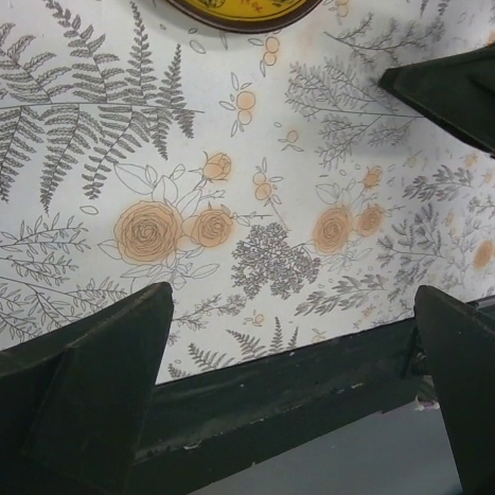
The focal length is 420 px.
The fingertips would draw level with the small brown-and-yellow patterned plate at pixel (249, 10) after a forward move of 159mm.
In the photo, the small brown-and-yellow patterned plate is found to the left of the gripper.
